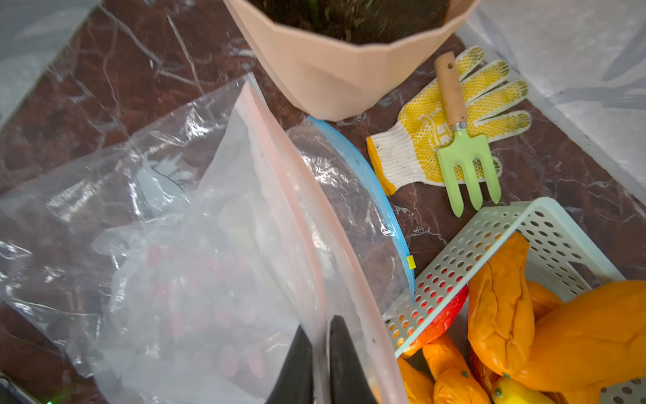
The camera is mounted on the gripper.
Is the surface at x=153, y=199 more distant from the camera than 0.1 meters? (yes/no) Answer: Yes.
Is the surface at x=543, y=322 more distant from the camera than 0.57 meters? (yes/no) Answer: No.
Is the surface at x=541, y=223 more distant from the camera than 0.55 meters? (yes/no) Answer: No.
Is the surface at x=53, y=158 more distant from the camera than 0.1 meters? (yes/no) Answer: Yes.
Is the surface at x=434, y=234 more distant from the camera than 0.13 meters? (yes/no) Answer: Yes.
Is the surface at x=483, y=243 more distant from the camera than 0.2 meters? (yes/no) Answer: Yes.
